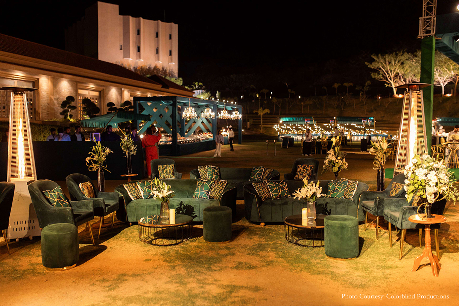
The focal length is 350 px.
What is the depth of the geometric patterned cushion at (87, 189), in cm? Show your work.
Opposite edges: (85, 182), (88, 197)
Actual size ≈ 28.4 cm
Apparent size = √((88 - 85)² + (197 - 182)²) = 15 px
Distance from the camera = focal length × actual size / apparent size = 350 × 28.4 / 15 = 662.7 cm
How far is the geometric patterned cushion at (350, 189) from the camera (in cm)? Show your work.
Opposite edges: (352, 180), (347, 199)
Actual size ≈ 34.6 cm
Apparent size = √((352 - 347)² + (199 - 180)²) = 20 px
Distance from the camera = focal length × actual size / apparent size = 350 × 34.6 / 20 = 605.5 cm
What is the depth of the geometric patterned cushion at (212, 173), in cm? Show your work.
Opposite edges: (212, 166), (212, 180)
Actual size ≈ 30.8 cm
Apparent size = 180 - 166 = 14 px
Distance from the camera = focal length × actual size / apparent size = 350 × 30.8 / 14 = 770.0 cm
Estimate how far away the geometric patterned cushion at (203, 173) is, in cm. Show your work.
Opposite edges: (201, 166), (203, 179)
Actual size ≈ 29.8 cm
Apparent size = √((203 - 201)² + (179 - 166)²) = 13 px
Distance from the camera = focal length × actual size / apparent size = 350 × 29.8 / 13 = 802.3 cm
